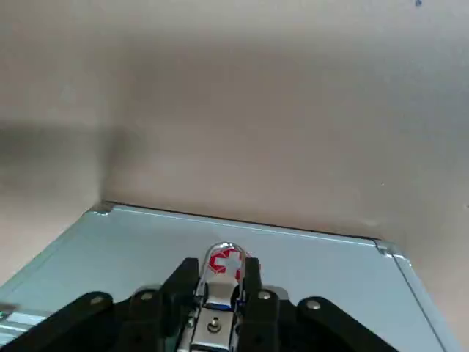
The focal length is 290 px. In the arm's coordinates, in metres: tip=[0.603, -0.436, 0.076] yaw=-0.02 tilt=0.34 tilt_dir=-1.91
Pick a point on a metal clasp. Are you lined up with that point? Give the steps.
Metal clasp: pixel (214, 317)
Spot straight below the gripper: (220, 272)
Offset right in the image ≈ 0.001 m
Offset up in the image ≈ -0.004 m
Image right, in the arm's axes = (cos(yaw), sin(yaw)) = (cos(-0.02), sin(-0.02)) = (1.000, -0.020)
Image up, in the arm's axes = (-sin(yaw), cos(yaw)) = (0.020, 1.000)
Move = offset right × image right + offset up × image up = 0.001 × (1.000, -0.020) + (-0.004) × (0.020, 1.000) = (0.001, -0.004) m
Goal = tip + move = (0.603, -0.436) + (0.001, -0.004) = (0.604, -0.440) m
Distance to move = √(0.001² + (-0.004)²) = 0.004 m
Lined up (within 0.02 m)? 0.004 < 0.02, so yes
